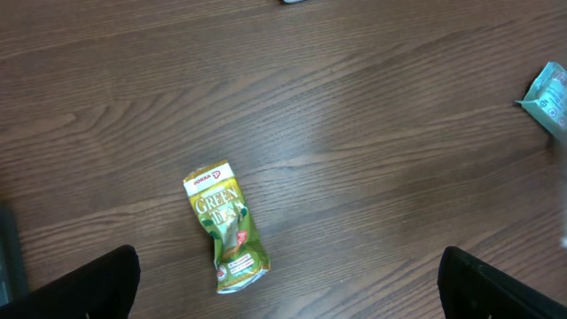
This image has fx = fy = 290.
[request] Left or right: which way must the jaws travel to line up with the green packet at (217, 200)?
[reply] left
[request] Would the hand remain short of the green packet at (217, 200) following a 18 inches forward move along its axis?
[reply] no
